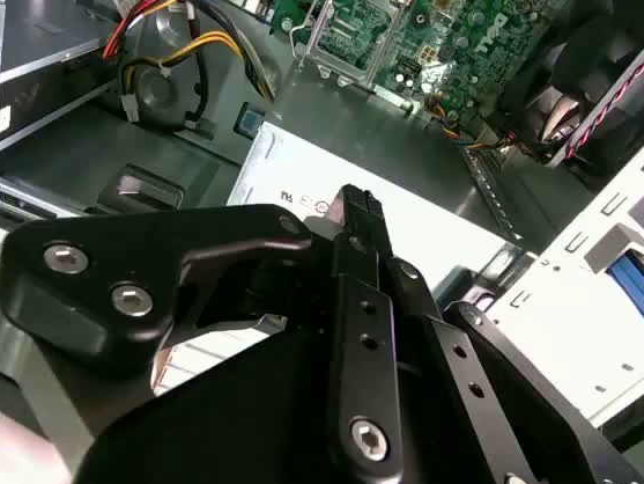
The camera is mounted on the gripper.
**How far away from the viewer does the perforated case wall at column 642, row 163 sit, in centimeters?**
18.0 cm from the camera.

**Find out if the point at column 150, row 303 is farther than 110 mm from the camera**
no

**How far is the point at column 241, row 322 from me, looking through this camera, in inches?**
Maybe 4.3 in.

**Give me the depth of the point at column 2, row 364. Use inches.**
Close to 2.9 in.

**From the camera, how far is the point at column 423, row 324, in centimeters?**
About 9.9 cm.

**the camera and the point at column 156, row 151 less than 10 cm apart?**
no

